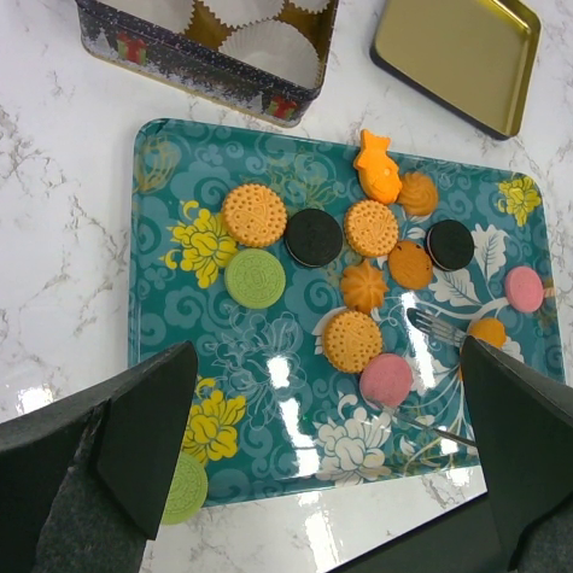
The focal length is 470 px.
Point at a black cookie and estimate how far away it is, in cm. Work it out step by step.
Pixel: (313, 235)
Edges: (313, 209), (313, 267)
Size in pixels = 267 - 209 = 58 px
Actual size ≈ 4.6 cm
Depth = focal length · actual size / size in pixels = 470 · 4.6 / 58 = 37.3 cm
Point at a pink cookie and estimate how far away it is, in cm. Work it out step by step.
Pixel: (387, 376)
Edges: (380, 403), (392, 353)
Size in pixels = √((392 - 380)² + (403 - 353)²) = 51 px
Actual size ≈ 3.9 cm
Depth = focal length · actual size / size in pixels = 470 · 3.9 / 51 = 35.9 cm
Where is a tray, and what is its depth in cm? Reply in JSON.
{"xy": [465, 51], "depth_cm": 48.4}
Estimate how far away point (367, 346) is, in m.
0.365
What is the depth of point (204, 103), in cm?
36.5
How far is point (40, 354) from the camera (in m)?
0.293
